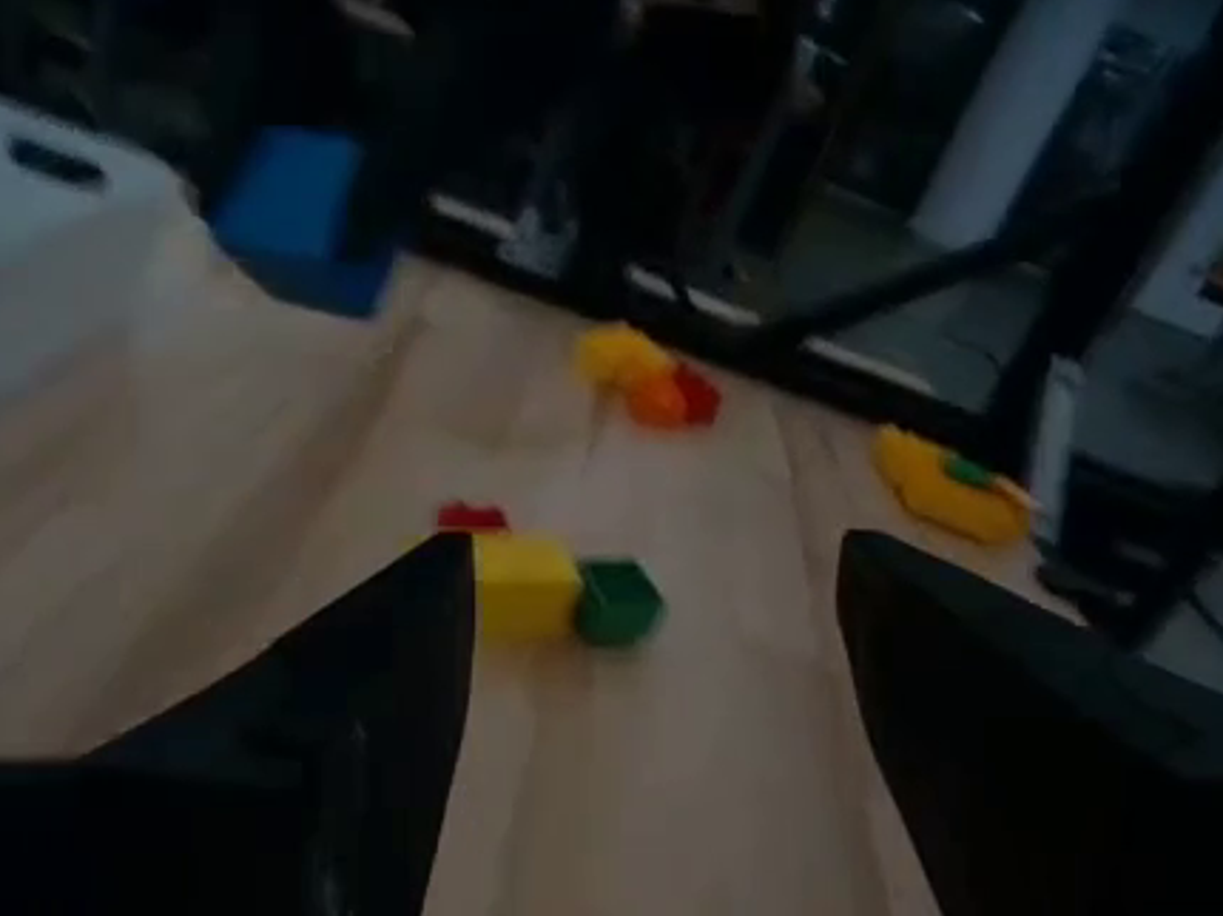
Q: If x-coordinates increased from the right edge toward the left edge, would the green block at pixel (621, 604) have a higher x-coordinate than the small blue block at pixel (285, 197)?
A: no
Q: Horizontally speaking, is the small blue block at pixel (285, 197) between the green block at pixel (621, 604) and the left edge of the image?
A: yes
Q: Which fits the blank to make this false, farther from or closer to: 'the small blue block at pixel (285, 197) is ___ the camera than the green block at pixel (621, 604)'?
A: farther from
